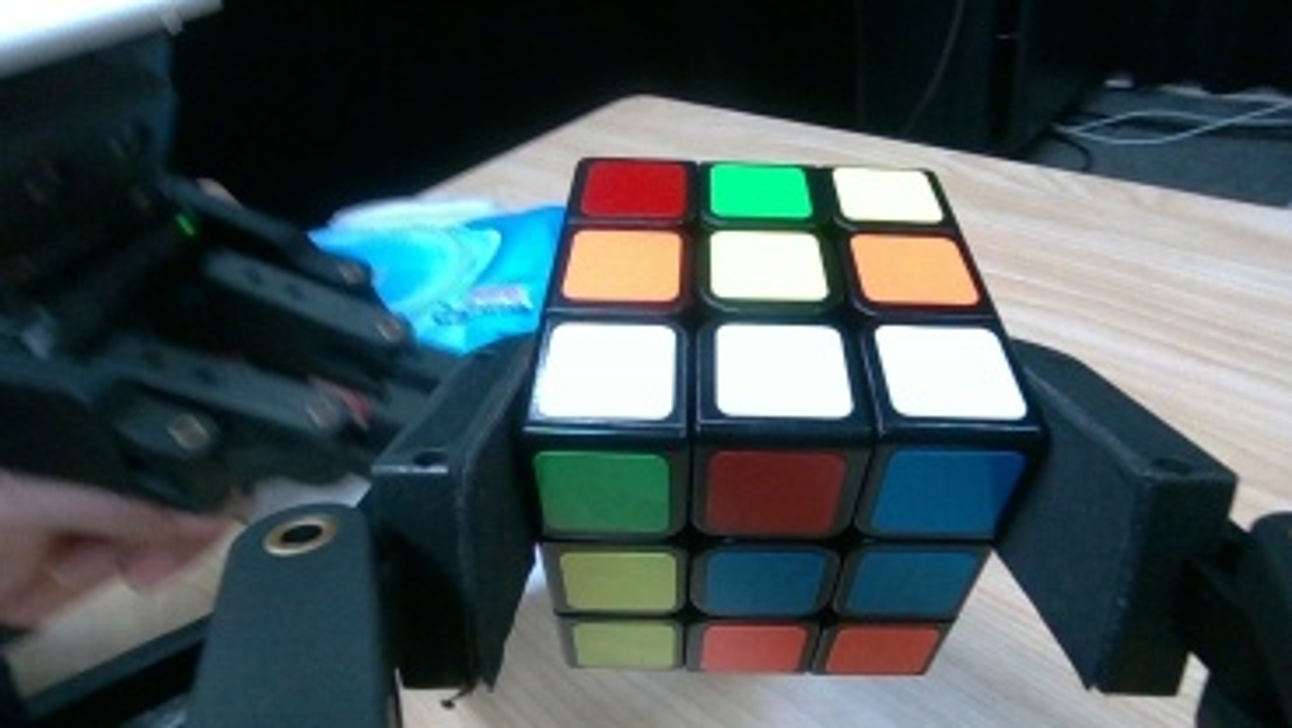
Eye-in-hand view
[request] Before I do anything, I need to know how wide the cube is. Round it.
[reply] Something like 5 centimeters.
